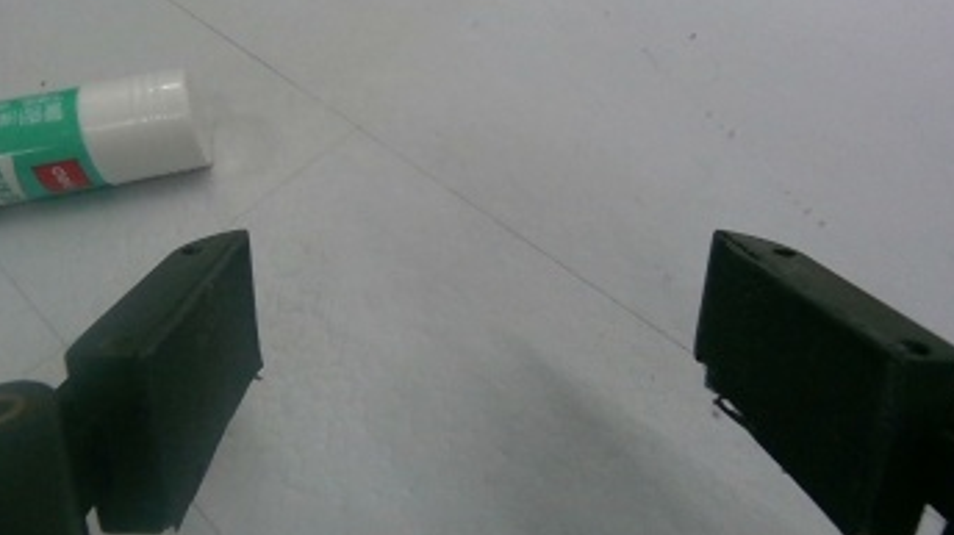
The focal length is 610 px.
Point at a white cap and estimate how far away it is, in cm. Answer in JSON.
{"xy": [145, 134], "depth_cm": 14.7}
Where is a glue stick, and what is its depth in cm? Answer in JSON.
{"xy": [51, 142], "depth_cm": 14.2}
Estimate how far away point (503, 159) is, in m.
0.170
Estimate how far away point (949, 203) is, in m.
0.165
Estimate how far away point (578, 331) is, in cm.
14.0
